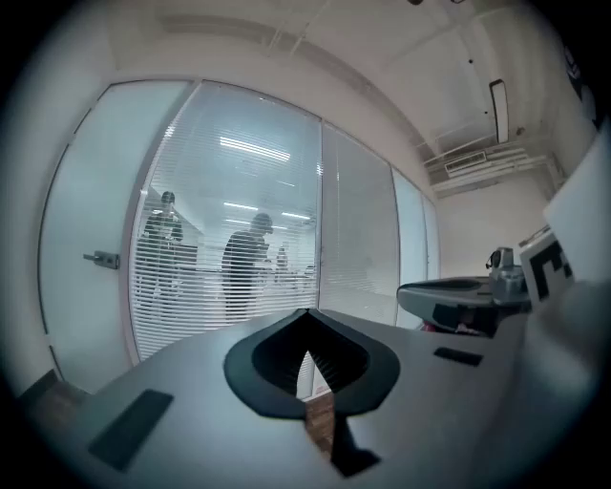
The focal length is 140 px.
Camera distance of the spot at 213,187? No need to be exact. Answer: 0.64 m
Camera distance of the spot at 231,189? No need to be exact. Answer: 0.69 m
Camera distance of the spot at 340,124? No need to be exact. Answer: 1.17 m
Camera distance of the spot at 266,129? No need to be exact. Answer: 0.81 m
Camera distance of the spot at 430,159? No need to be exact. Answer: 2.26 m
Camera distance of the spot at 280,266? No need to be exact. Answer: 0.79 m
